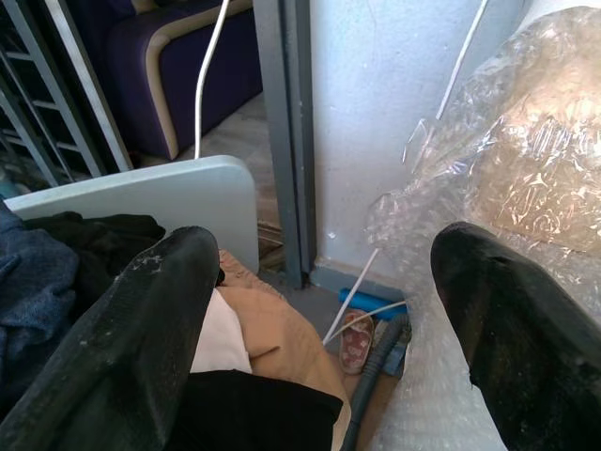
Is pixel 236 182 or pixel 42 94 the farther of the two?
pixel 42 94

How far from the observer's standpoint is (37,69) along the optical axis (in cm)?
100.4

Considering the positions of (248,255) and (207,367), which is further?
(248,255)

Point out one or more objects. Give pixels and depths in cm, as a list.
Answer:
- tan garment (271, 329): 26.3 cm

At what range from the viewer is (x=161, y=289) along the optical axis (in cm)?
6.8

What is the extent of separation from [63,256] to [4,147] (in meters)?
1.315

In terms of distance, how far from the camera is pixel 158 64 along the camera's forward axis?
1.262 meters

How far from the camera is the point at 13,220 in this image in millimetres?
230

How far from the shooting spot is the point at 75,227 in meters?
0.295

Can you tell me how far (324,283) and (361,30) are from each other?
0.623 meters

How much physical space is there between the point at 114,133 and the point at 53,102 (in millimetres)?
177

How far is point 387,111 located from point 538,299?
66.4 centimetres

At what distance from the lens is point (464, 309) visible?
0.086m

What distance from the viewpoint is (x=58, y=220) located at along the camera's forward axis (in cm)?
31.2

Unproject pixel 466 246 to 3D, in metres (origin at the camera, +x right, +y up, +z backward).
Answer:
(0.037, -0.005, -0.088)

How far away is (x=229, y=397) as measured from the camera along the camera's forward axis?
0.682ft

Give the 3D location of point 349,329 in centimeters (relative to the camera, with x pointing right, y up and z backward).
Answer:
(11.3, -26.5, -95.3)

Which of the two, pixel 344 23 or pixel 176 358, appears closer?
pixel 176 358
